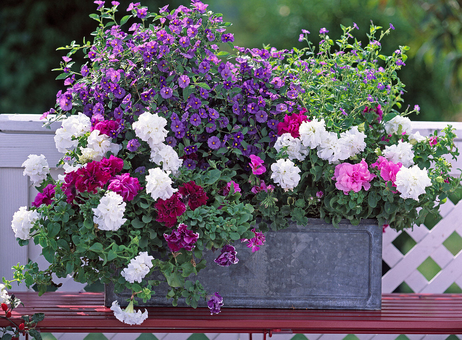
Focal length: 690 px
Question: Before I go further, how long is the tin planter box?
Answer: 0.58 meters

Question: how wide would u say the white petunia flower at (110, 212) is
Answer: 0.07 meters

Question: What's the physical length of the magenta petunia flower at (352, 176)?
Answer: 0.09 meters

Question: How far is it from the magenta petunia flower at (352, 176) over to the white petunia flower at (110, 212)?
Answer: 0.48 meters

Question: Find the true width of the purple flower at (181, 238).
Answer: 0.06 meters

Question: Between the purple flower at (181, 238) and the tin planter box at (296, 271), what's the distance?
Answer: 0.28 meters

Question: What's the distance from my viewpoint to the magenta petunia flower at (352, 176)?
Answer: 1.36 meters

